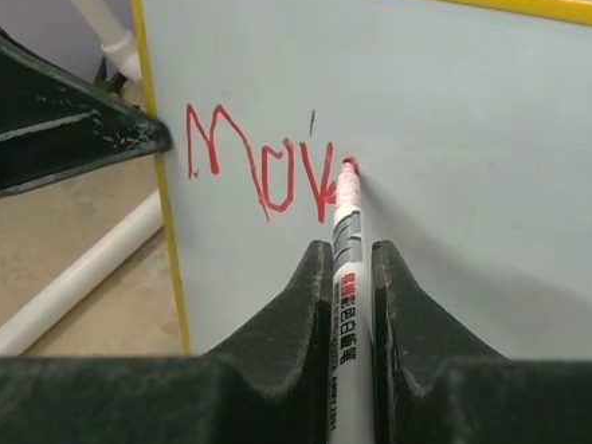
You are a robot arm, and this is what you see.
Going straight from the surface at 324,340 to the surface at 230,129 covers 17.7 cm.
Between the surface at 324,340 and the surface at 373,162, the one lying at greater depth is the surface at 373,162.
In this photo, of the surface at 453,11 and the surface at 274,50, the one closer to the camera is the surface at 453,11.
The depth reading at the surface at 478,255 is 18.6 cm.
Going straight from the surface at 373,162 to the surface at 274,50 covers 5.7 cm.
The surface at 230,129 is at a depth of 25.0 cm.
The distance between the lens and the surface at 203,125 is 26.2 cm.
